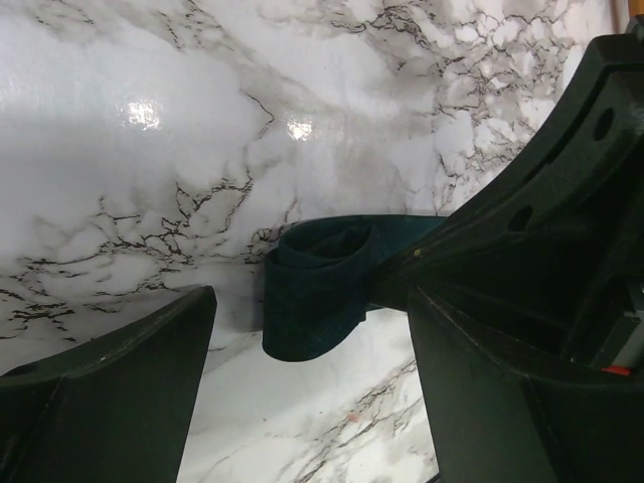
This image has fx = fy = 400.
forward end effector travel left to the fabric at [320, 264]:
9 millimetres
